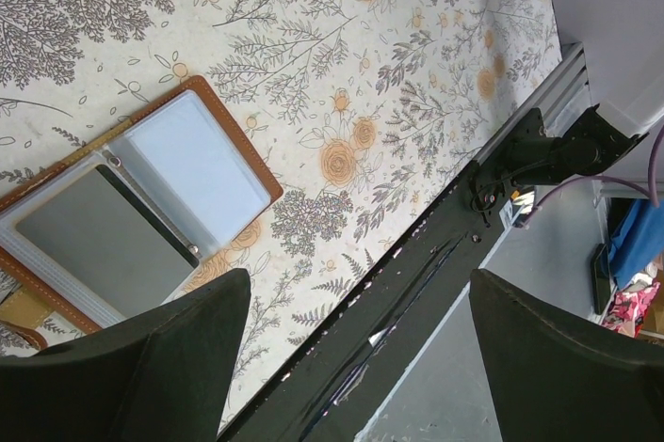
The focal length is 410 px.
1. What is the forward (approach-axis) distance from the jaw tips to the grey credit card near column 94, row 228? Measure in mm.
About 61 mm
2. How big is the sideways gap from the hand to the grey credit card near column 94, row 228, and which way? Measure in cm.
15.2 cm to the left
